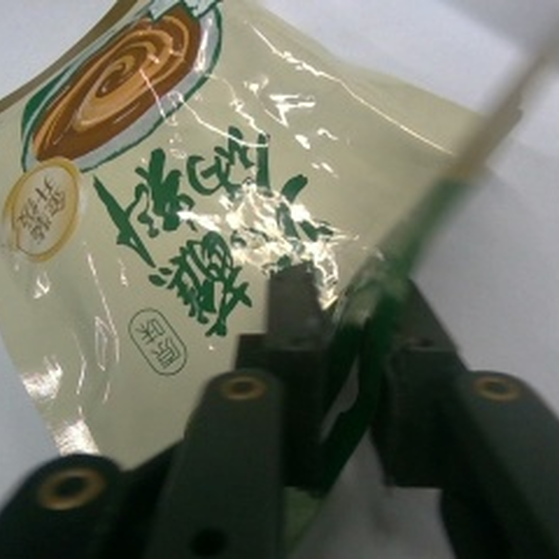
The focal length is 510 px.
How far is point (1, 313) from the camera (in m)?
0.138
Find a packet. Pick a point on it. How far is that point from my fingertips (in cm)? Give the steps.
Where the fingertips would meet: pixel (332, 308), depth ≈ 11.2 cm
Packet: pixel (201, 157), depth ≈ 13.0 cm
Forward = object depth − fingertip depth = 13.0 − 11.2 = 1.8 cm
Right of the fingertips ≈ -3.2 cm
Down from the fingertips ≈ -3.8 cm
Distance = √(forward² + right² + down²) = √(1.8² + (-3.2)² + (-3.8)²) = 5.3 cm
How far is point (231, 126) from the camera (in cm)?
13.1
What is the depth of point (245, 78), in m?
0.135
